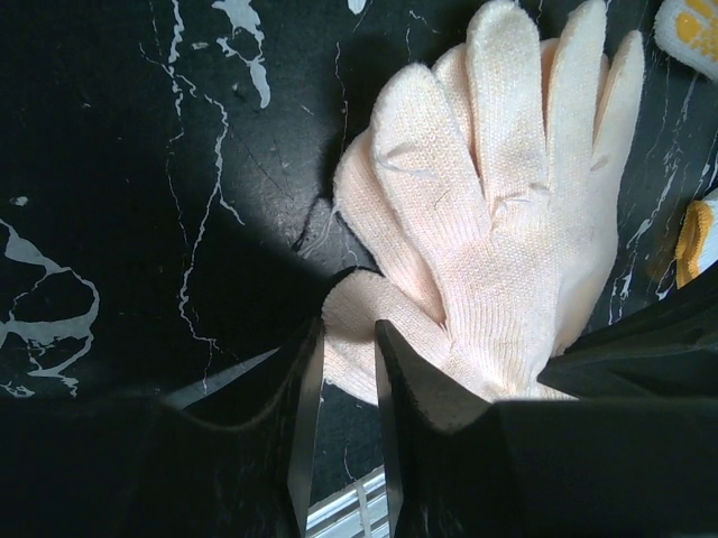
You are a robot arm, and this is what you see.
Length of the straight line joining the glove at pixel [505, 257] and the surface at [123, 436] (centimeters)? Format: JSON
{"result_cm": 14.7}
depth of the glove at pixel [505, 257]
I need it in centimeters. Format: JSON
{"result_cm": 15.9}
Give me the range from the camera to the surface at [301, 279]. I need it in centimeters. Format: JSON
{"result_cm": 14.1}
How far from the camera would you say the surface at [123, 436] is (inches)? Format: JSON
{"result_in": 1.3}
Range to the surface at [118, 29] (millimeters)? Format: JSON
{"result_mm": 90}
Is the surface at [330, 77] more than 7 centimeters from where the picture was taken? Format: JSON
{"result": true}
